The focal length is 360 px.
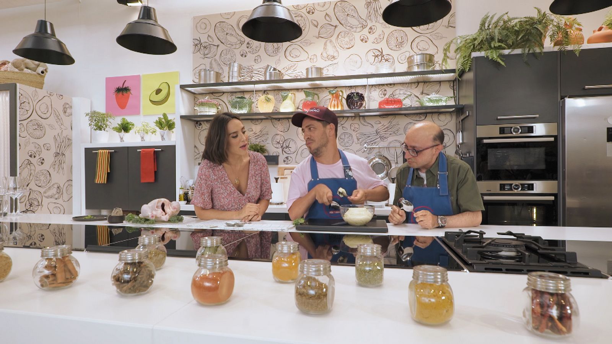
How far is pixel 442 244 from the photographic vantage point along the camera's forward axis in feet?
4.94

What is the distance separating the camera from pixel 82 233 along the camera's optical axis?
1844mm

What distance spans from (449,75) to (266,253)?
3308 millimetres

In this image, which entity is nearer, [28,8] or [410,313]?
[410,313]

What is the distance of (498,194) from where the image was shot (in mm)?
3373

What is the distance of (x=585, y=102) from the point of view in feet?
10.4

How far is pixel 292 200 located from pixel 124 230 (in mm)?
1151

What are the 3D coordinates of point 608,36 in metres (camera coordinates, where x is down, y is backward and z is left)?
(-1.25, -3.31, -2.78)

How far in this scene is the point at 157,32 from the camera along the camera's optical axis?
94.0 inches

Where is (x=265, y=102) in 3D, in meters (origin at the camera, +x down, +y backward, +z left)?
(-0.82, -4.25, 0.48)

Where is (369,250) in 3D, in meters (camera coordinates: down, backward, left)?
(0.22, -1.00, -0.18)

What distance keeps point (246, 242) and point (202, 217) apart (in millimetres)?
1047

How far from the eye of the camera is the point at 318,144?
259cm

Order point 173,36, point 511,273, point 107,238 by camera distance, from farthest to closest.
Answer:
point 173,36 > point 107,238 > point 511,273

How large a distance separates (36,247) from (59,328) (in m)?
0.91

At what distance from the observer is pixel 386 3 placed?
4.26 meters

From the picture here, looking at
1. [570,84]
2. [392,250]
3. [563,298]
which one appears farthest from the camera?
[570,84]

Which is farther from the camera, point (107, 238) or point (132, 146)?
point (132, 146)

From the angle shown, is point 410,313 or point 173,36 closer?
point 410,313

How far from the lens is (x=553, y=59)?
327 cm

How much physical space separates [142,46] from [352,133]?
99.8 inches

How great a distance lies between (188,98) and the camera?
4555 mm

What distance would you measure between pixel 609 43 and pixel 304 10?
312cm
